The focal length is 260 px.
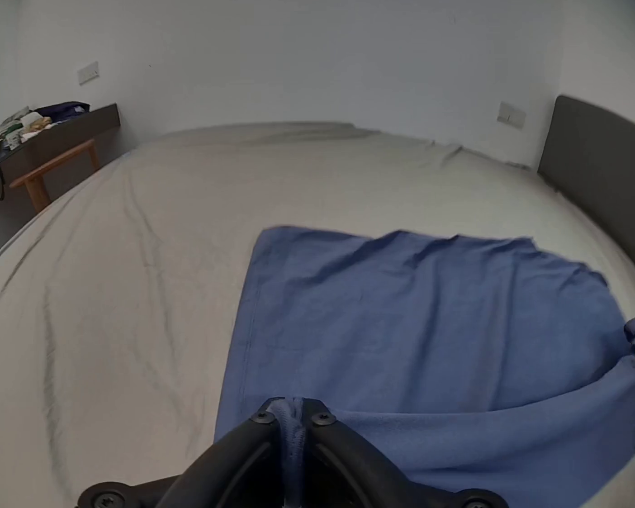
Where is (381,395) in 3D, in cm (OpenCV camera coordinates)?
(5.4, 11.1, 18.1)

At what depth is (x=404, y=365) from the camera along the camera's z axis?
20.4cm

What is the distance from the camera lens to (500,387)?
18.3 centimetres

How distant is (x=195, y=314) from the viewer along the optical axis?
0.24 m

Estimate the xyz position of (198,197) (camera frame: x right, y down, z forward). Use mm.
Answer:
(-222, -112, 447)

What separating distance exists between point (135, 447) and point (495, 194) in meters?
0.85

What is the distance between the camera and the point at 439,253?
34.3 centimetres

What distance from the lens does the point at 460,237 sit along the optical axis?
377mm

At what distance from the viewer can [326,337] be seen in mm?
225

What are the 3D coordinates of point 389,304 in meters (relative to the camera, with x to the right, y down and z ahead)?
(0.077, 0.052, 0.263)

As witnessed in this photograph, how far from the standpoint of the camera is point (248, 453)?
0.190 feet

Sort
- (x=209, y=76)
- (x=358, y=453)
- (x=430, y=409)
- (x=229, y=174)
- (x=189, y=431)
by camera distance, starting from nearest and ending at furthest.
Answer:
(x=358, y=453) < (x=189, y=431) < (x=430, y=409) < (x=229, y=174) < (x=209, y=76)

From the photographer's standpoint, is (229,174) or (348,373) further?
(229,174)

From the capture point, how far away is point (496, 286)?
296 mm

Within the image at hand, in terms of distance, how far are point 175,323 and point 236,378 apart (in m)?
0.09

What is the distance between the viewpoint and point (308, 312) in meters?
0.25

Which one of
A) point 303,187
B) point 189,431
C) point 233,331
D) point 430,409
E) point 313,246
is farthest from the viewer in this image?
point 303,187

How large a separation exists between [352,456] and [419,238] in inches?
13.44

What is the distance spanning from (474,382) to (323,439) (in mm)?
197

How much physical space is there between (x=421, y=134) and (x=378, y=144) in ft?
1.30

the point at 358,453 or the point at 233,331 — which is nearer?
the point at 358,453

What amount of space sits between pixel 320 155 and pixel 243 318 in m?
0.56

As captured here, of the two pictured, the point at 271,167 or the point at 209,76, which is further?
the point at 209,76
